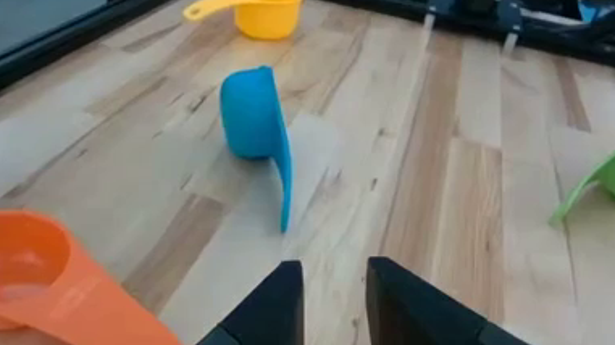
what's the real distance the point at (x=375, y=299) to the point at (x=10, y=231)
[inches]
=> Approximately 9.1 in.
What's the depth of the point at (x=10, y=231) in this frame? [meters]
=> It's roughly 0.258 m from the lens.
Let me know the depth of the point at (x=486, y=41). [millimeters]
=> Somewhere near 699 mm.
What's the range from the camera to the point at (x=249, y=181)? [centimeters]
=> 36.9 cm or so.
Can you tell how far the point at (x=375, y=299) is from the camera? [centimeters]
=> The camera is 9.6 cm from the point at (x=375, y=299).
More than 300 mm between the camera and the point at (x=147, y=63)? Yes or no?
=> yes
